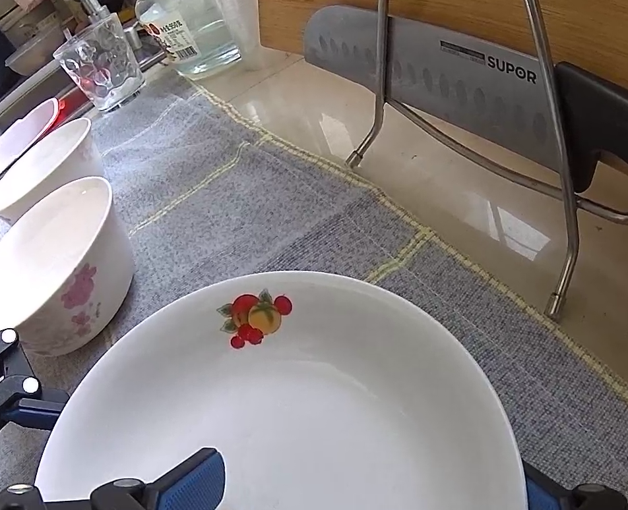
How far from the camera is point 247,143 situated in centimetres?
33.0

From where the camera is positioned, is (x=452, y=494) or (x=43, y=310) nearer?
(x=452, y=494)

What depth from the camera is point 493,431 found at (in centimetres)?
11.3

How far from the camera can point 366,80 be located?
0.25 m

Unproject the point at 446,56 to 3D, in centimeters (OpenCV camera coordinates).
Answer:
(5.2, -8.4, 18.7)

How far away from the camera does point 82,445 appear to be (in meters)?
0.15

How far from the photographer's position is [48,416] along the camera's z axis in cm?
17.8

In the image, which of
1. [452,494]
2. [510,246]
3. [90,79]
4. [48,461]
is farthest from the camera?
[90,79]

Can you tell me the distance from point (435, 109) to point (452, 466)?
0.16m

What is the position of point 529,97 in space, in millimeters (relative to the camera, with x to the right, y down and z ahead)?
(76, -61, 162)

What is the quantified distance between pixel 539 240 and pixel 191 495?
0.18 meters

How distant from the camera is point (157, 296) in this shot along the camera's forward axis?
26.3 cm

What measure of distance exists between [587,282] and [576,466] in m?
0.08

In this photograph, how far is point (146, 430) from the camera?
163 millimetres

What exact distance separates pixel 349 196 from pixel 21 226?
0.21 metres

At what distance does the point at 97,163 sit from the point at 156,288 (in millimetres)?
156

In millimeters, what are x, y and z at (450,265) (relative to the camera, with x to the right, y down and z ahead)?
(60, 4, 211)

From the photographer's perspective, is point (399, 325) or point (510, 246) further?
point (510, 246)

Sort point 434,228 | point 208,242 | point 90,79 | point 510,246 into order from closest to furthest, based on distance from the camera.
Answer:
point 510,246
point 434,228
point 208,242
point 90,79

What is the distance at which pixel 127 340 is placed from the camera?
0.549 ft

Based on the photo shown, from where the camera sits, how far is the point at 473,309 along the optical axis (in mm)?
192

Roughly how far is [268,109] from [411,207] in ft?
0.58
